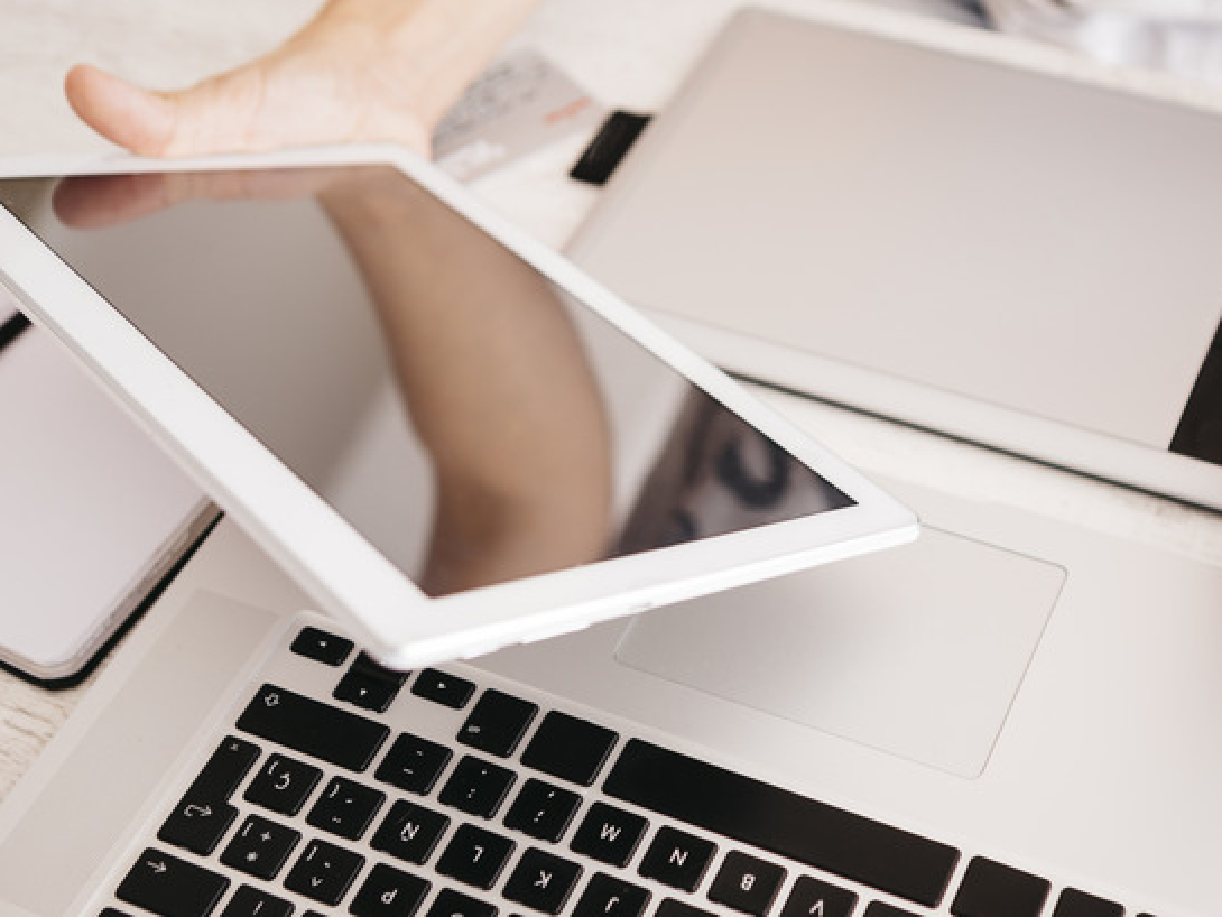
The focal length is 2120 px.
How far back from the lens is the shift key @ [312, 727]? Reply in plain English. From the lens, the shift key @ [312, 727] is about 51.3 cm away.
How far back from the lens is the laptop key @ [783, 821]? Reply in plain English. From the lens, the laptop key @ [783, 821] is about 49.5 cm away.
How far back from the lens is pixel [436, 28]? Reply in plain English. From the lens, pixel [436, 28] is about 68.6 cm away.
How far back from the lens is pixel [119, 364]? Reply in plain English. From the lens, pixel [119, 364] is about 49.5 cm away.
